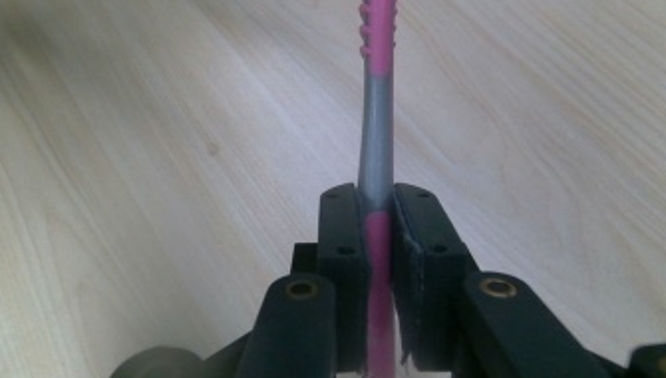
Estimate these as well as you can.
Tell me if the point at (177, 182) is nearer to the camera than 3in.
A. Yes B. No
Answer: B. No
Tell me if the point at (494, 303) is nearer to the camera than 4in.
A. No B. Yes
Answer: B. Yes
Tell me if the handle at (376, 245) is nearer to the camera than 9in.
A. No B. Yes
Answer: B. Yes
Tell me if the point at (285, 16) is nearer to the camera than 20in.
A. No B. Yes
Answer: B. Yes
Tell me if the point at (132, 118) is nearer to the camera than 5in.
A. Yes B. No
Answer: B. No
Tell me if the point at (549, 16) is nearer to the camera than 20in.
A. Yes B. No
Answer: A. Yes
